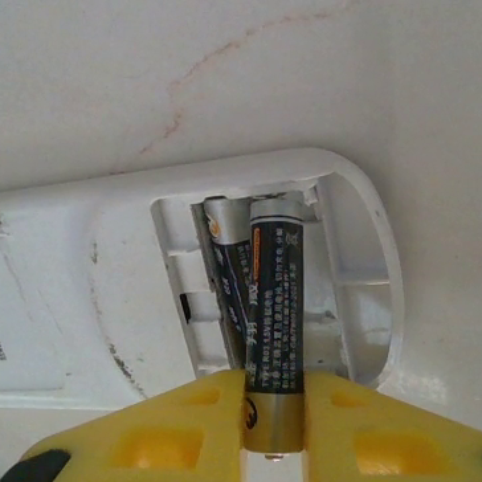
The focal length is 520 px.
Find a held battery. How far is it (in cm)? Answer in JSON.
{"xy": [274, 315], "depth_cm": 8.9}
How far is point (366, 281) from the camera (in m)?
0.110
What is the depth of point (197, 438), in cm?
6.9
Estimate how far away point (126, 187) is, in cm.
10.2
